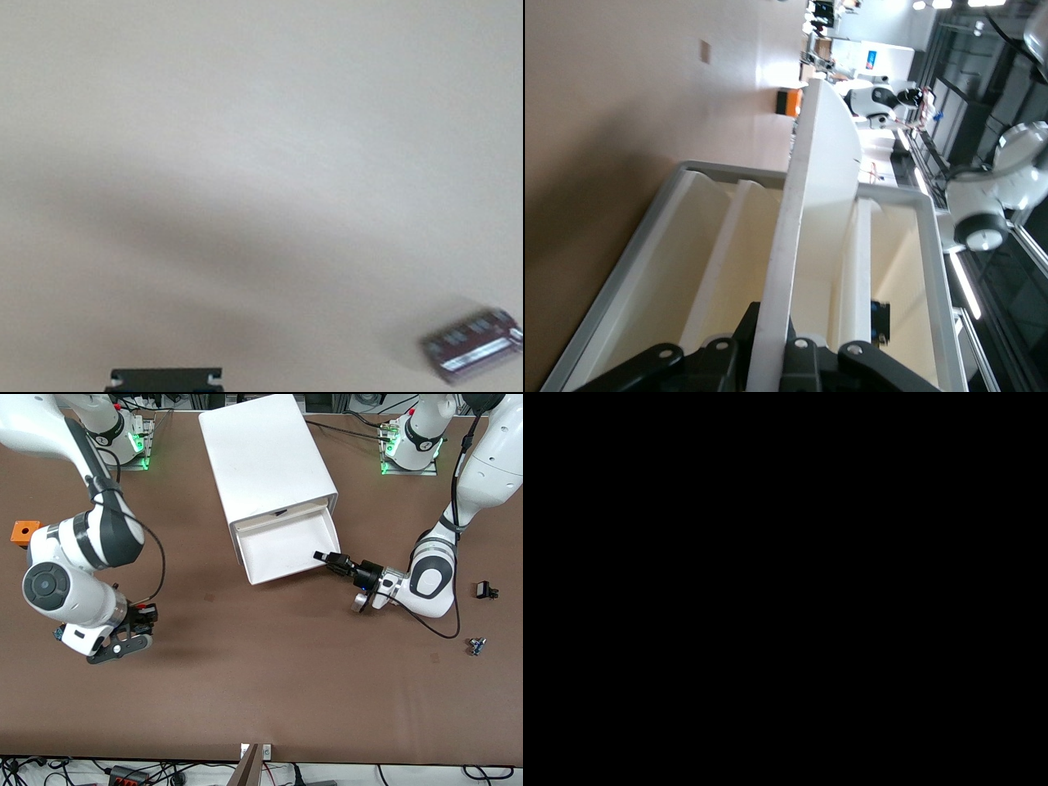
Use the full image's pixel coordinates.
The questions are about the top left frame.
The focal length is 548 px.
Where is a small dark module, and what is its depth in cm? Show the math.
Position in the image: (475, 343)
Edge pixels: (430, 366), (516, 323)
Size in pixels = √((516 − 430)² + (366 − 323)²) = 96 px
Real size ≈ 5.6 cm
Depth = focal length × real size ÷ size in pixels = 548 × 5.6 ÷ 96 = 32.0 cm
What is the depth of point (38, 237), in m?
0.361
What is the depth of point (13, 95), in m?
0.347
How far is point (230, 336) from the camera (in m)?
0.362
